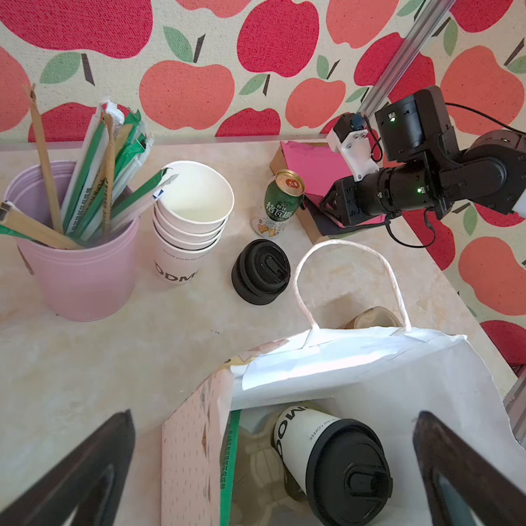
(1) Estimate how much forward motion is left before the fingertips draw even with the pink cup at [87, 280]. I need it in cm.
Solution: 20.0 cm
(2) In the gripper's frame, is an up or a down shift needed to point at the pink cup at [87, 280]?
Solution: down
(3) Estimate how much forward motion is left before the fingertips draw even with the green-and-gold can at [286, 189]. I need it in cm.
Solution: 40.8 cm
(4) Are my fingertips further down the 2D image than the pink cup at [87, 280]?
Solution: yes
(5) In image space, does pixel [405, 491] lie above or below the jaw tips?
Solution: below
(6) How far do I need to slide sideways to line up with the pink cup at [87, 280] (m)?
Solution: left: 0.185 m
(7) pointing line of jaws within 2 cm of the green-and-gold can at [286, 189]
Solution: no
